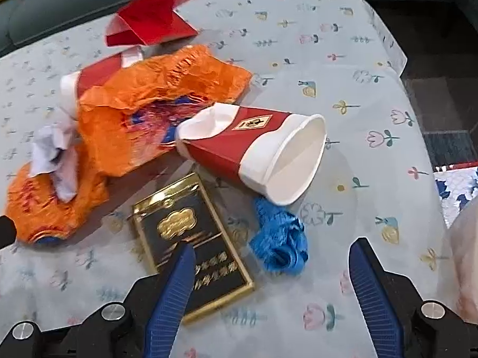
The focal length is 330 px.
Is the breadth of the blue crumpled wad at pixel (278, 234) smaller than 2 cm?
No
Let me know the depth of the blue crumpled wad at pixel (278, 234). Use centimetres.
18.8
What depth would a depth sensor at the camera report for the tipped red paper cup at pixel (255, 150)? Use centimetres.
17.6
